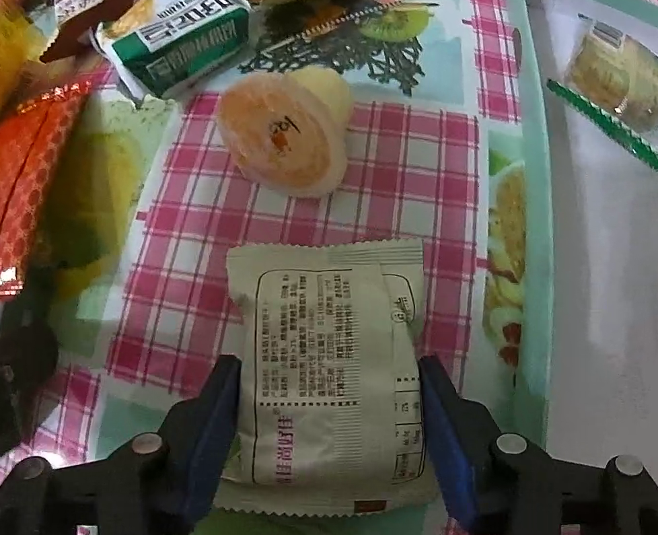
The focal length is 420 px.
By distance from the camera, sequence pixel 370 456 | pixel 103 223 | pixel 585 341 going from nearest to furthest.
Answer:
pixel 370 456, pixel 585 341, pixel 103 223

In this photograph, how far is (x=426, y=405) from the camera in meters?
0.10

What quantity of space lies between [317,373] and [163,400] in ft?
0.18

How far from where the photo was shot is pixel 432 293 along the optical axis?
0.437ft

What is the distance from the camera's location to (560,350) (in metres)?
0.12

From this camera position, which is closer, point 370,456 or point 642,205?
point 370,456

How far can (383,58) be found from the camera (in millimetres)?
162

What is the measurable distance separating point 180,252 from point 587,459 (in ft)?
0.53

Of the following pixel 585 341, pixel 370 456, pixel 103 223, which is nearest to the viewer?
pixel 370 456

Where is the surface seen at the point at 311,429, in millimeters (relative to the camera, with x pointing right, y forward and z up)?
(-4, 103, -43)

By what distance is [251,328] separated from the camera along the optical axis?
114 millimetres

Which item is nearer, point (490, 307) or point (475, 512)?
point (475, 512)

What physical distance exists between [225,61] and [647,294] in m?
0.20

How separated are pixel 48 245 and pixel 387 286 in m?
0.13

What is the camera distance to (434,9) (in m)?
0.17

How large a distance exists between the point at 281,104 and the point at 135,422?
113mm

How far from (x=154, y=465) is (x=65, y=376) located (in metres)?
0.08

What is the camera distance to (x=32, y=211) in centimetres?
12.3

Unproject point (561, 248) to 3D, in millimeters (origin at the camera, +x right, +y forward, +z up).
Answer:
(83, 132, 6)

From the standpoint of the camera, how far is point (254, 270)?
126 mm

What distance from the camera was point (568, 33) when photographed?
16.1 cm

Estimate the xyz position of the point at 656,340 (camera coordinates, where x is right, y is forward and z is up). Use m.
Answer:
(0.125, 0.119, -0.029)

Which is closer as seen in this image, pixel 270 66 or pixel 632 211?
pixel 632 211
